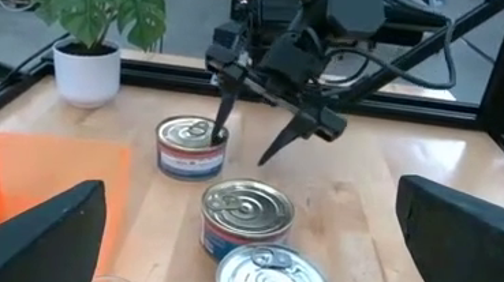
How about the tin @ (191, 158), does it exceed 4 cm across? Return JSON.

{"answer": true}

